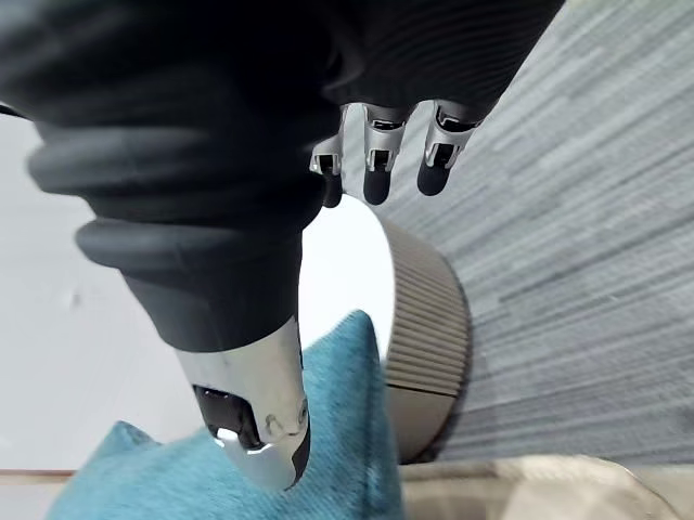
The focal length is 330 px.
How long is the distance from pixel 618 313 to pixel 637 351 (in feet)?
0.193

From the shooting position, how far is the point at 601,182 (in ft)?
1.830

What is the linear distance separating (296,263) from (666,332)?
23.94 inches

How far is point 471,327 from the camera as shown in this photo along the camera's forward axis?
673mm

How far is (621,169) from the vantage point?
0.541 m

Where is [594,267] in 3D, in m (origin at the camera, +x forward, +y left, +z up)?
(0.534, -0.420, 0.009)

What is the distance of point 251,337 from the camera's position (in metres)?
0.067

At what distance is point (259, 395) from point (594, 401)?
60.3cm

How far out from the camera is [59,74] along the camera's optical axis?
39 mm

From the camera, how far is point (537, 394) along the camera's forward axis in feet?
1.823

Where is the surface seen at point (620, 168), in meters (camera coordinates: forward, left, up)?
(0.541, -0.472, 0.174)

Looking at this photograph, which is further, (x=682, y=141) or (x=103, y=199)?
(x=682, y=141)

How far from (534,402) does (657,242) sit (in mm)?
312

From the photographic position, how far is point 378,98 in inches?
3.08

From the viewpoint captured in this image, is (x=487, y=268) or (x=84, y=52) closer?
(x=84, y=52)

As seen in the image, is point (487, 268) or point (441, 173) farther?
point (487, 268)

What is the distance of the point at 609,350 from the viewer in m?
0.491

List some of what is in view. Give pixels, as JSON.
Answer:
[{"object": "blue cushion", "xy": [324, 432]}]
